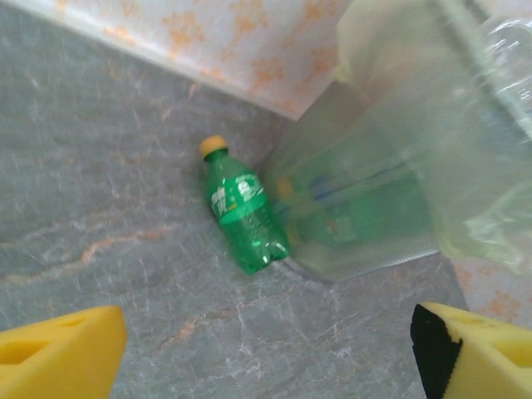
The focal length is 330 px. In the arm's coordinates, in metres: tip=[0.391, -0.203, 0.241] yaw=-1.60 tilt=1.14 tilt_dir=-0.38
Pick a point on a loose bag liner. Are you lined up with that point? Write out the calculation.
Loose bag liner: pixel (482, 191)
Spot straight below the gripper: (94, 376)
Error right in the picture ~ 0.176 m
Error up in the picture ~ 0.106 m
Picture right, in the arm's axes = (cos(yaw), sin(yaw)) = (cos(-1.60), sin(-1.60)) = (-0.029, -1.000)
Picture up, in the arm's axes = (-sin(yaw), cos(yaw)) = (1.000, -0.029)
Move = error right * picture right + error up * picture up = 0.176 * (-0.029, -1.000) + 0.106 * (1.000, -0.029) = (0.101, -0.179) m
Target = tip + move = (0.391, -0.203) + (0.101, -0.179) = (0.492, -0.382) m
Length of the move = sqrt(0.101**2 + (-0.179)**2) = 0.206 m
Lined up (within 0.02 m)? 0.206 >= 0.02, so no
